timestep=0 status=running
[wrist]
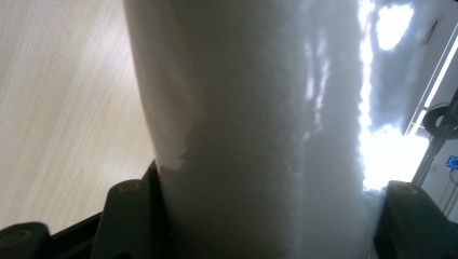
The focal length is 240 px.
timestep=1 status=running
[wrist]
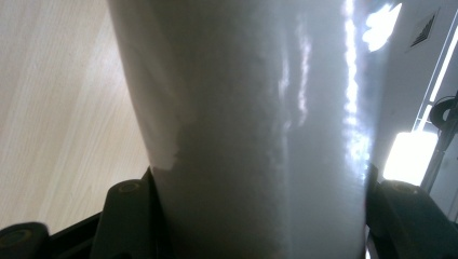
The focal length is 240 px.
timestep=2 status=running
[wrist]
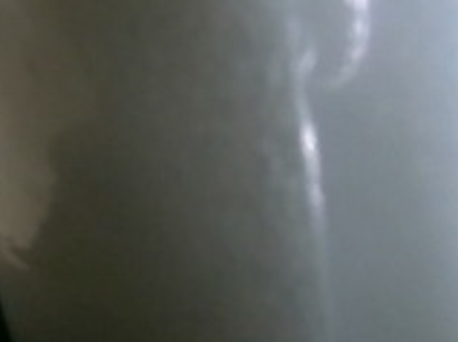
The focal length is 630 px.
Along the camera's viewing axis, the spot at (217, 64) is 0.054 m out.
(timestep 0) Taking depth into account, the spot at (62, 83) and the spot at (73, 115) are 0.037 m apart.
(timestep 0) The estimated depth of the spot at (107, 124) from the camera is 0.280 m.
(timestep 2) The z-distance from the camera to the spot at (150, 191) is 0.058 m.
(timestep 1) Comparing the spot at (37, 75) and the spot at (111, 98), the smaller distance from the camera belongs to the spot at (37, 75).
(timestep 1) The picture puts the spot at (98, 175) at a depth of 0.283 m.
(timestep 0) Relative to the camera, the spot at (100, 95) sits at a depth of 0.244 m.
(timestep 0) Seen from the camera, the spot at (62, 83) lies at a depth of 0.191 m.
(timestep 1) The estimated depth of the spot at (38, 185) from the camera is 0.198 m.
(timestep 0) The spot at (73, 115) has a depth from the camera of 0.218 m.
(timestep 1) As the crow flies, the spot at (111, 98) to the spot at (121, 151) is 0.091 m.
